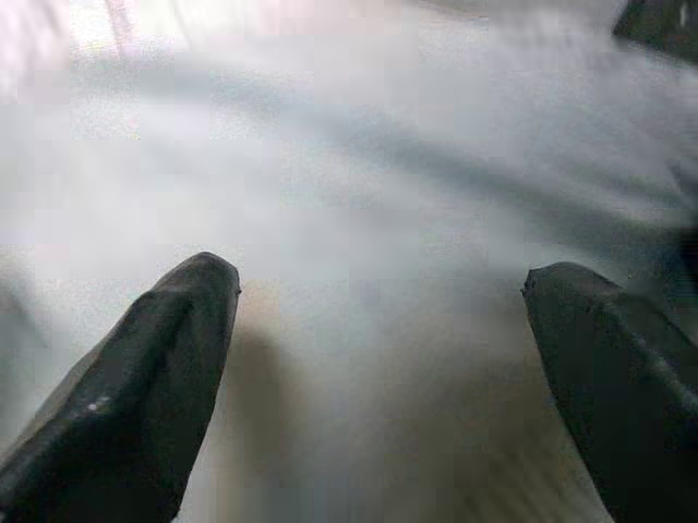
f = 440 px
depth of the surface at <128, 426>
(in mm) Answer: 57 mm or so.
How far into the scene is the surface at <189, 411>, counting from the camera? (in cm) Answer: Somewhere near 7.2 cm.
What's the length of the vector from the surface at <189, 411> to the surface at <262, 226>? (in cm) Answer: Around 7.4 cm, point to point.
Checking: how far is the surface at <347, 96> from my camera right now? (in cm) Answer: Roughly 19.1 cm from the viewpoint.
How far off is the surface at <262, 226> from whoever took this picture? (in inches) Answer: Roughly 5.4 in from the viewpoint.
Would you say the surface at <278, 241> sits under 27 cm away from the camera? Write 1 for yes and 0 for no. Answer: 1
